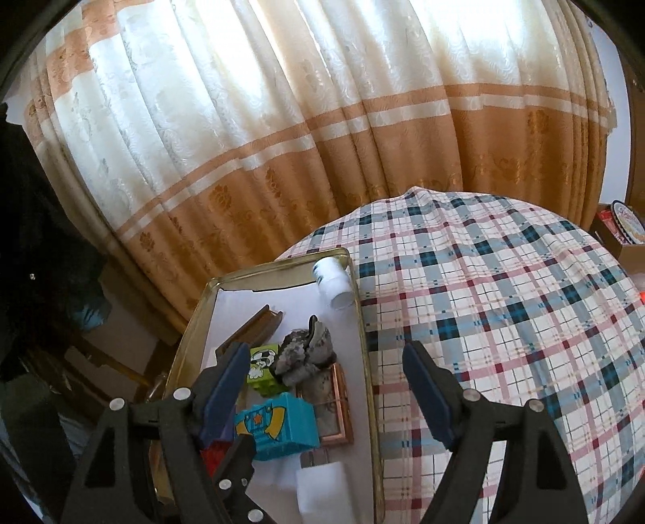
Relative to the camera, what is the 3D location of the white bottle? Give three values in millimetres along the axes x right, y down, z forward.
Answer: 9, 3, 275
